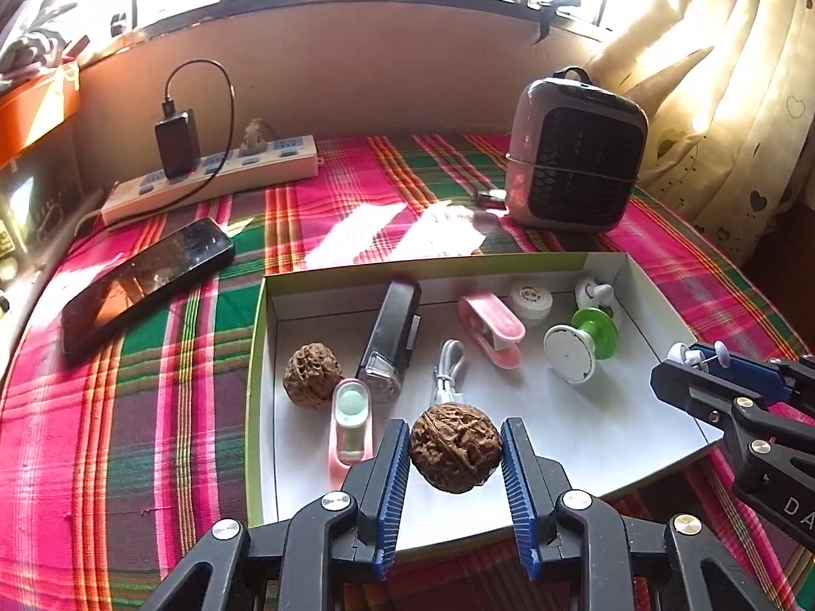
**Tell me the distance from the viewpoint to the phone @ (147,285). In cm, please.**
19.3 cm

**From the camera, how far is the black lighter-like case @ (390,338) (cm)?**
17.0 cm

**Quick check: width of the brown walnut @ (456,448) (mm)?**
28 mm

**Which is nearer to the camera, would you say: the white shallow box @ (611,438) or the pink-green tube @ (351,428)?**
the pink-green tube

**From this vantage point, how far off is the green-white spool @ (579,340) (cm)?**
18.0 cm

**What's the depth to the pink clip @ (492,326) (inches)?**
7.4 in

